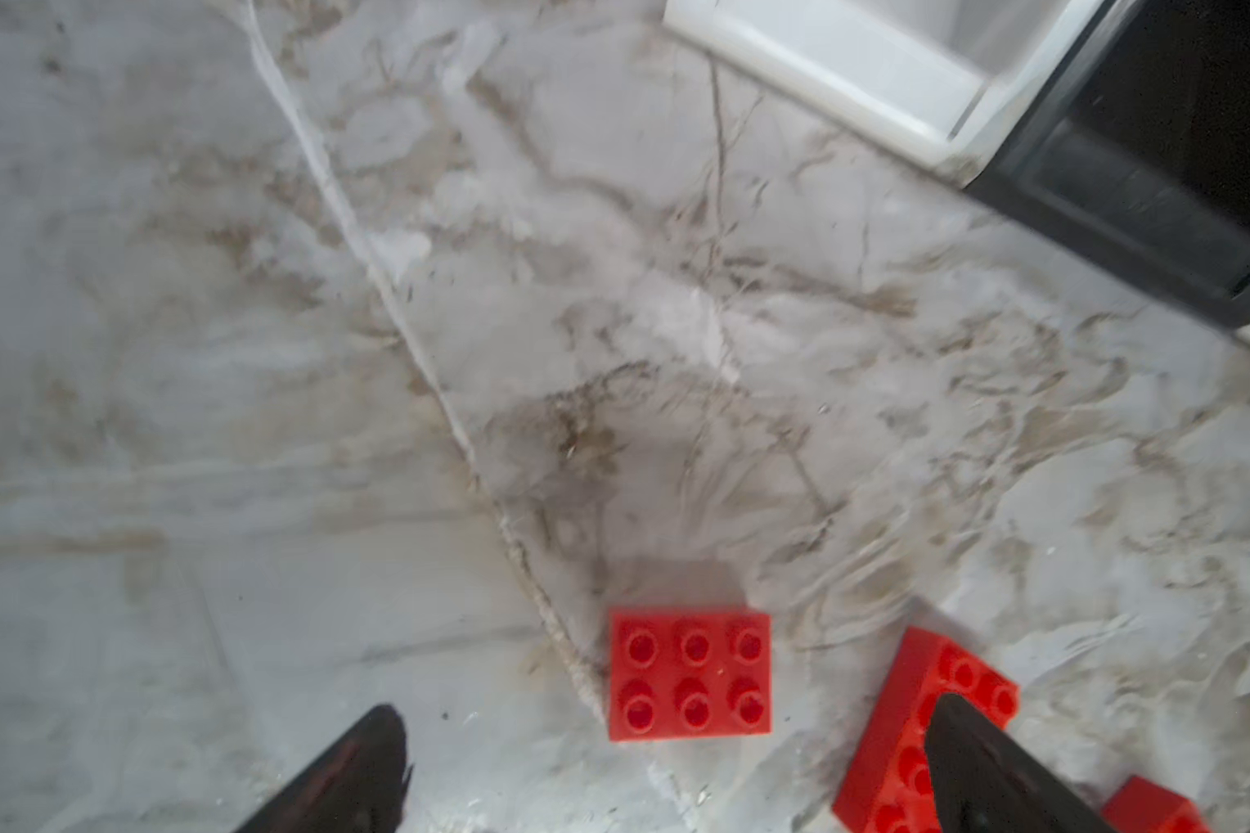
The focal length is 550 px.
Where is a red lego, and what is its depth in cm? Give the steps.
Pixel: (687, 658)
Edges: (609, 675), (770, 675)
Span in pixels = 770 - 609 = 161 px
Actual span ≈ 4.8 cm
Distance = focal length * actual span / span in pixels = 550 * 4.8 / 161 = 16.4 cm
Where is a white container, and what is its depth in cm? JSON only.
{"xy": [944, 3], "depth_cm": 23.4}
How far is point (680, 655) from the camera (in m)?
0.159
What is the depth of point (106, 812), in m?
0.145
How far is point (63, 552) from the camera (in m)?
0.151
